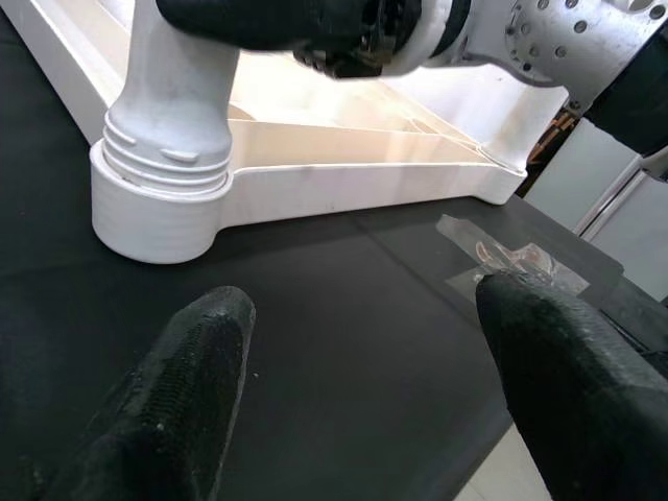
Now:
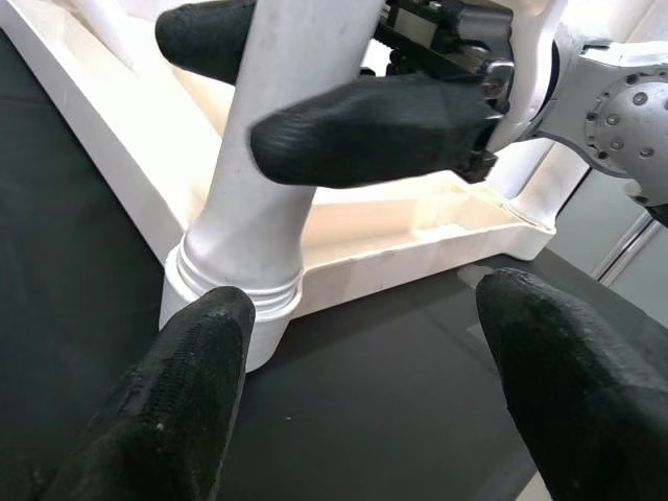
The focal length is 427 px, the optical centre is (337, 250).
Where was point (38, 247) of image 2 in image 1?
out of view
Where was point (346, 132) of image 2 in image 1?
moved
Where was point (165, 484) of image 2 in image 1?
on the gripper
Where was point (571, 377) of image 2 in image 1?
on the gripper
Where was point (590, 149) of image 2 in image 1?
moved
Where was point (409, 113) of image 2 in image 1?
out of view
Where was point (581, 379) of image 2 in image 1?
on the gripper
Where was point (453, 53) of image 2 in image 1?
out of view
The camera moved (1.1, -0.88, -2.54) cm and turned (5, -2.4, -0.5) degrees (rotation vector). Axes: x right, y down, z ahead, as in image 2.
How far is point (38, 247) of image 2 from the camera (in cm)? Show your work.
In image 1: out of view, so can't triangulate
Depth by eye ≈ 23.5 cm
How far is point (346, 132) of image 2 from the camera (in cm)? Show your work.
In image 1: it moved, so can't triangulate
Depth by eye ≈ 8.4 cm
